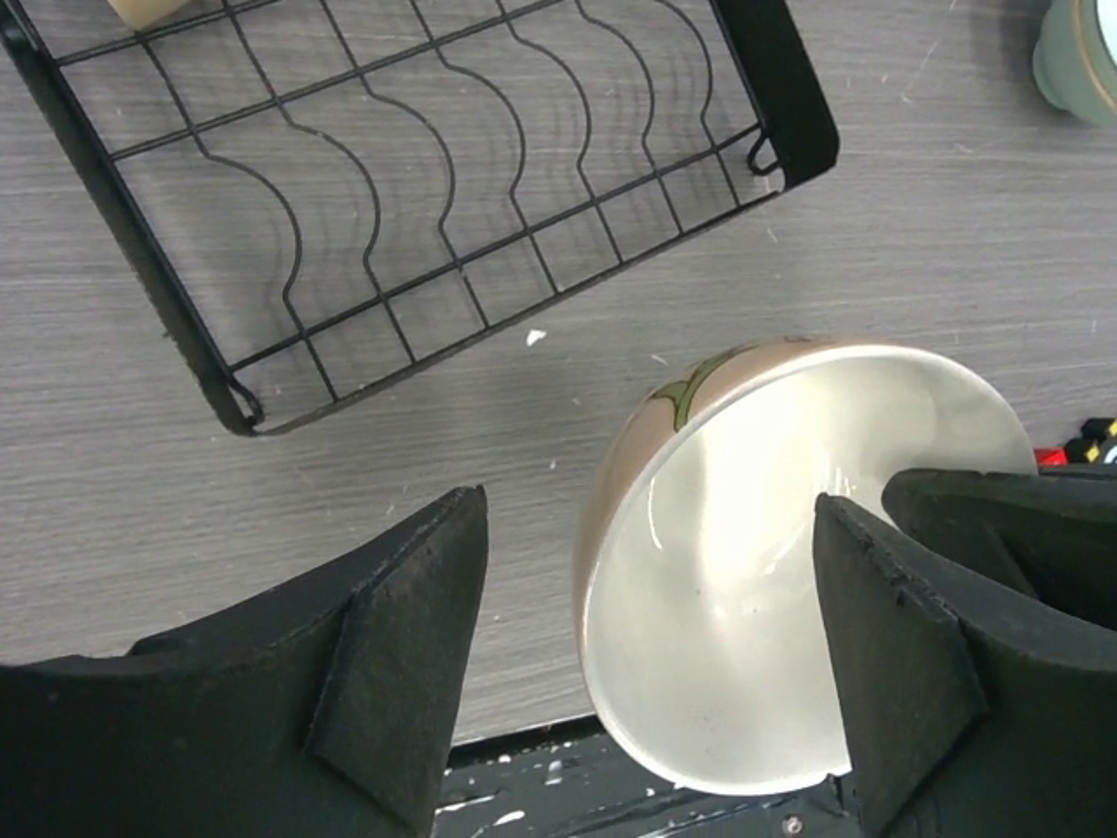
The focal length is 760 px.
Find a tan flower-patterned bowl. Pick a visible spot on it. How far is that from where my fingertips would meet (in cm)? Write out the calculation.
Where the fingertips would meet: pixel (646, 514), depth ≈ 14.9 cm
Tan flower-patterned bowl: pixel (796, 418), depth ≈ 20.9 cm
Ahead = object depth − fingertip depth = 20.9 − 14.9 = 6.0 cm
Right of the fingertips ≈ 4.0 cm
Down from the fingertips ≈ -1.9 cm
Total distance = √(ahead² + right² + down²) = √(6.0² + 4.0² + (-1.9)²) = 7.5 cm
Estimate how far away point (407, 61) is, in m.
0.328
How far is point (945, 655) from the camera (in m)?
0.081
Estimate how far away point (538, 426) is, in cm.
36.9
